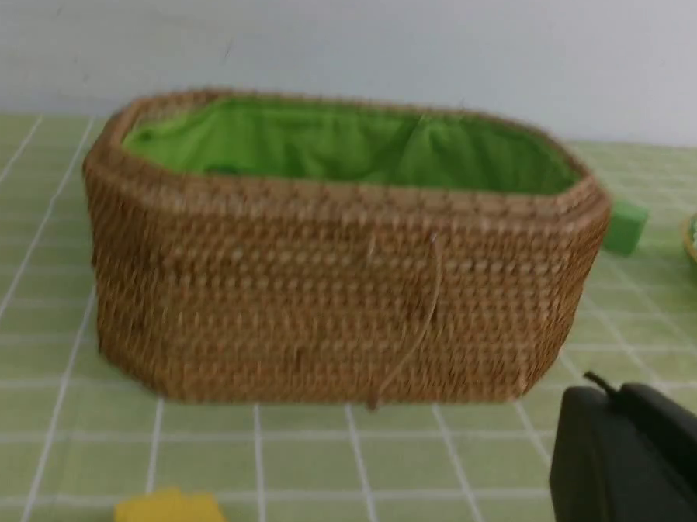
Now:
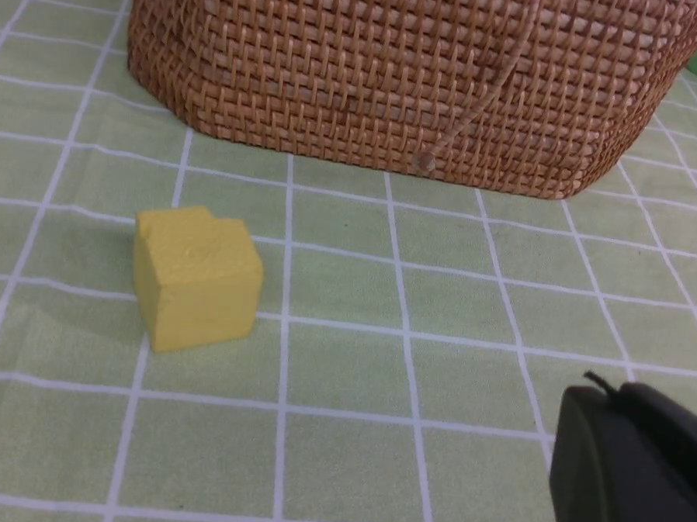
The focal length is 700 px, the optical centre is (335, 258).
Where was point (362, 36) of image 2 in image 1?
[299, 304]
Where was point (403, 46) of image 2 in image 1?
[336, 306]
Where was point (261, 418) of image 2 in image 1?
out of view
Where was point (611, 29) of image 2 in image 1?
[509, 266]
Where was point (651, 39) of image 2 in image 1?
[546, 267]
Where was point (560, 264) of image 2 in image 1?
[522, 466]
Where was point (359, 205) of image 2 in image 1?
[325, 444]
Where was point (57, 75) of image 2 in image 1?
[36, 370]
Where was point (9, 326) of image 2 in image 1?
out of view
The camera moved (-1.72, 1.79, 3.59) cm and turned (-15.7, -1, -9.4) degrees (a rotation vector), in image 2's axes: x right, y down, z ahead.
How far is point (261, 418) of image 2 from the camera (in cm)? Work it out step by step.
In image 1: out of view, so can't triangulate
Estimated depth ≈ 22.7 cm
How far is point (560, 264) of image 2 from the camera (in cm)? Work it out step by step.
In image 1: (522, 466)
Lens distortion: small
Without the rotation = (522, 466) rotated by (15.7, 1, 9.4) degrees = (506, 297)
Disparity in x = 506 - 560 = -54 px
Pixels from centre = 506 - 335 = 171 px
Depth = (focal length * move right - pixels from centre * move ahead) / disparity = (700 * (-1.72) - 171 * 3.59) / (-54) = (-1204 - 613.89) / (-54) = -1817.89 / (-54) = 33.7 cm
